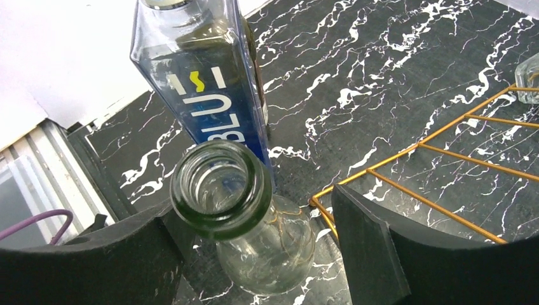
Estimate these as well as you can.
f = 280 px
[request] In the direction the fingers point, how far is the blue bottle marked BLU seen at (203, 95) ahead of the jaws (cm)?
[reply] About 5.8 cm.
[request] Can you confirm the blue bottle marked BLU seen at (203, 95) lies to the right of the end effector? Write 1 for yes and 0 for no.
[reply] 0
